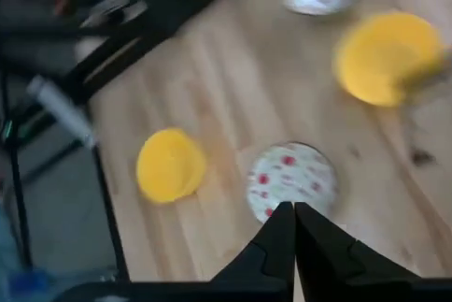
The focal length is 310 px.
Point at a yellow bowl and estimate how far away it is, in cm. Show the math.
Location: (390, 46)
Opposite edges: (357, 27), (406, 75)
Span in the image = sqrt((406 - 357)^2 + (75 - 27)^2) = 69 px
Actual span ≈ 9.2 cm
Depth = focal length * actual span / span in the image = 310 * 9.2 / 69 = 41.3 cm
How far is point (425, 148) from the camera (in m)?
0.383
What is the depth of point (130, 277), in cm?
54.4
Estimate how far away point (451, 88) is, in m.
0.379
